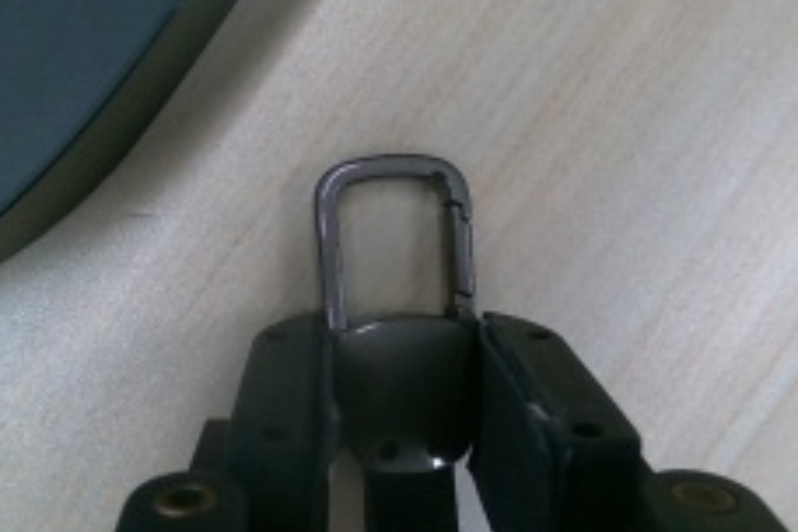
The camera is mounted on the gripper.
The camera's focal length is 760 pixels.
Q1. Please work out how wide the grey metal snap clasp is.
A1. 2.1 cm

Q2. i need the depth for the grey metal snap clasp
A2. 10.8 cm

